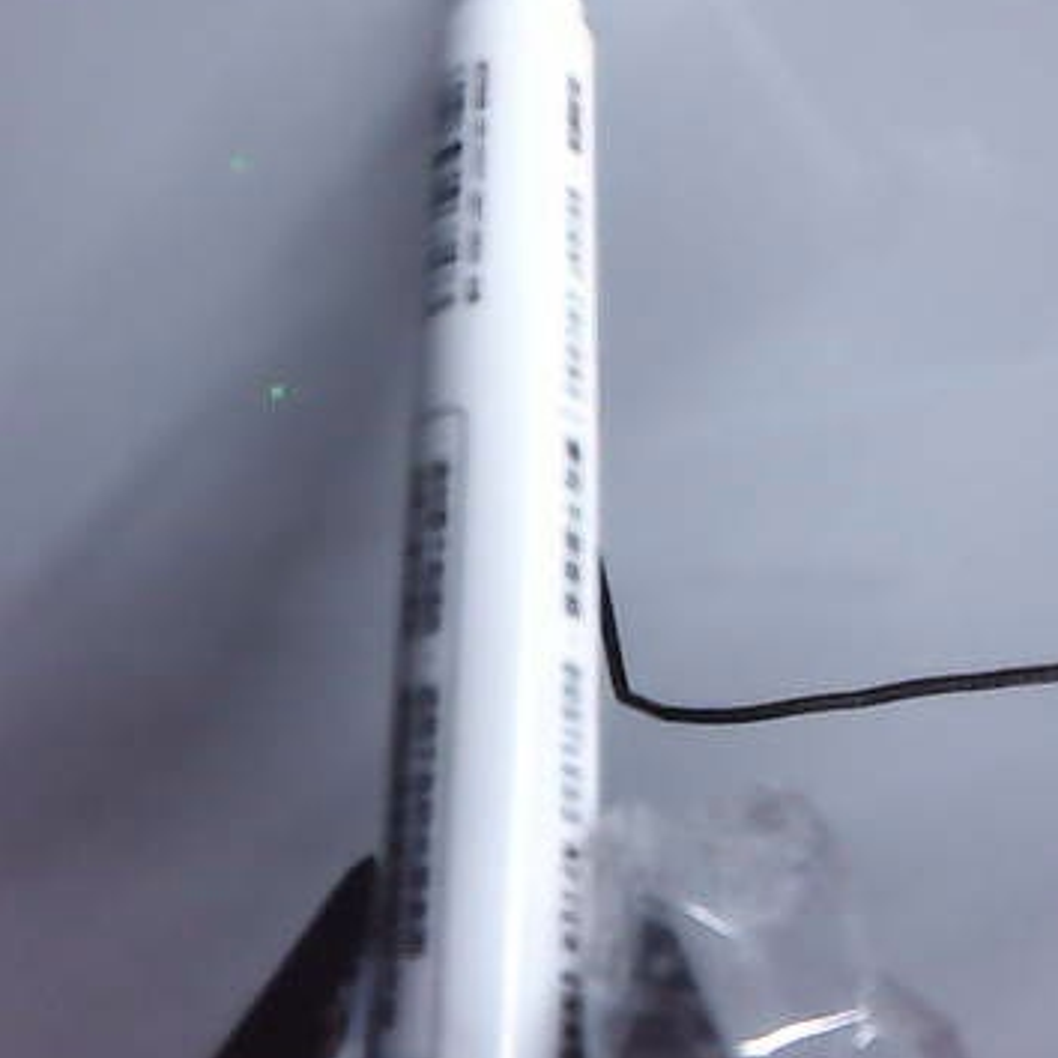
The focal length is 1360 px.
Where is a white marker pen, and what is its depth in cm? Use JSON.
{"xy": [497, 679], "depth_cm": 9.1}
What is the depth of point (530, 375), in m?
0.102
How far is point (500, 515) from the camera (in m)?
0.096
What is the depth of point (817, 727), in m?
0.171
